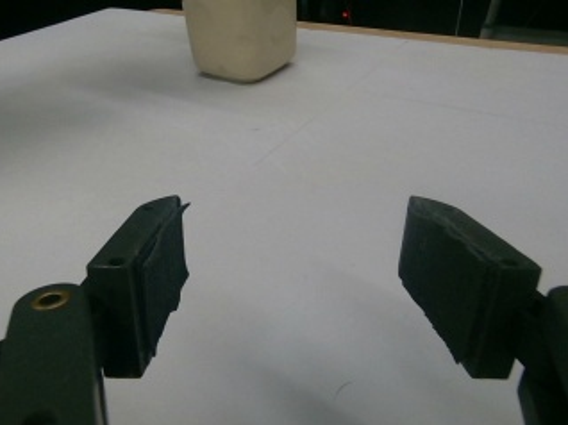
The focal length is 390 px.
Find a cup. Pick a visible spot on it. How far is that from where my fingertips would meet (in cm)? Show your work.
Where the fingertips would meet: pixel (292, 236), depth ≈ 11.2 cm
Cup: pixel (242, 40), depth ≈ 31.5 cm
Forward = object depth - fingertip depth = 31.5 - 11.2 = 20.3 cm
Right of the fingertips ≈ -2.5 cm
Down from the fingertips ≈ -14.8 cm
Distance = sqrt(forward^2 + right^2 + down^2) = sqrt(20.3^2 + (-2.5)^2 + (-14.8)^2) = 25.2 cm
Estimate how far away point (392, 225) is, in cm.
19.0
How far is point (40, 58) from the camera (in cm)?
45.2
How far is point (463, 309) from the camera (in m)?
0.077
